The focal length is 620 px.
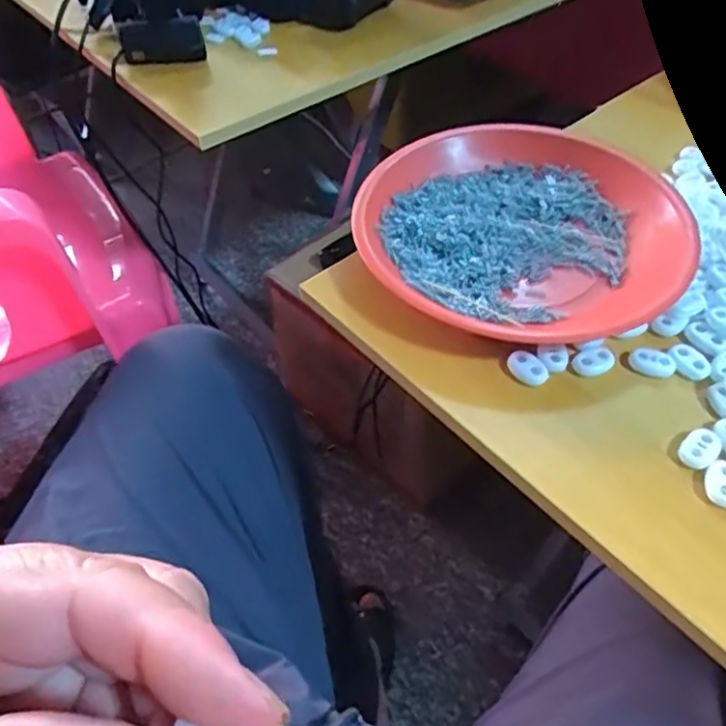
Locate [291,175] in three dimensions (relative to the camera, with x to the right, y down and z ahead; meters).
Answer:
(-0.149, -0.388, 1.273)

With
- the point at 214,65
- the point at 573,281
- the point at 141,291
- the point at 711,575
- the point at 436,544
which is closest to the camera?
the point at 711,575

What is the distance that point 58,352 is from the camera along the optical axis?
650 millimetres

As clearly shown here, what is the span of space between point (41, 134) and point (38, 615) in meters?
2.03

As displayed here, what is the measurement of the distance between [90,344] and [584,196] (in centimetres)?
52.5

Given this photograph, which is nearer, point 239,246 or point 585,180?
point 585,180

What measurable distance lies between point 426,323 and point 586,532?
133 mm

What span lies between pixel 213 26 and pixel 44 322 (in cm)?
33.0

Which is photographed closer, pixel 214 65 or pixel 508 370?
pixel 508 370

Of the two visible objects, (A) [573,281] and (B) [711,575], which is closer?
(B) [711,575]

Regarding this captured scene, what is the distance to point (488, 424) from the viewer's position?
0.30 meters

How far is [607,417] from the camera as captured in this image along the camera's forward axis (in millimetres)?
303

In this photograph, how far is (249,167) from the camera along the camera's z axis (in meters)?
1.22

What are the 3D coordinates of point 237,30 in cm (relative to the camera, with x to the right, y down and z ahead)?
(-11.8, -31.5, 58.3)

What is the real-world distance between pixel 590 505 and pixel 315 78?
0.42 m

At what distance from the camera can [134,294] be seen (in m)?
0.70

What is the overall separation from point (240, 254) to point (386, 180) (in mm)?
882

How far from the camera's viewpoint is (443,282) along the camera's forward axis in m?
0.35

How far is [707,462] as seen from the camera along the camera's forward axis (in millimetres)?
281

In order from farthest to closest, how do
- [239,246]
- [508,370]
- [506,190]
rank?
[239,246], [506,190], [508,370]

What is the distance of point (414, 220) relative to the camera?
377 millimetres

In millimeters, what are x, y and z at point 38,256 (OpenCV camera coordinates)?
(-271, -89, 513)

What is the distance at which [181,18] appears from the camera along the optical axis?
54.1 cm
